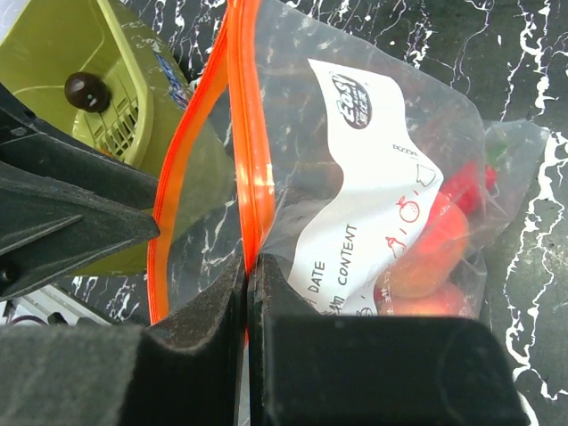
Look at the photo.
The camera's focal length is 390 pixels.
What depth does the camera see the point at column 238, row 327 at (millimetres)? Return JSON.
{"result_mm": 108}
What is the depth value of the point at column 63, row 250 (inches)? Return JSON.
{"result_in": 7.0}
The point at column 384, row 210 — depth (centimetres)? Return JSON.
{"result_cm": 17.5}
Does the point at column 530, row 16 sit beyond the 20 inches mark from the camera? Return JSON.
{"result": false}
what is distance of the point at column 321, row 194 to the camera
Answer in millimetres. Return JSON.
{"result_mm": 156}
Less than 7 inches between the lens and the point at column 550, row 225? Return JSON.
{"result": false}
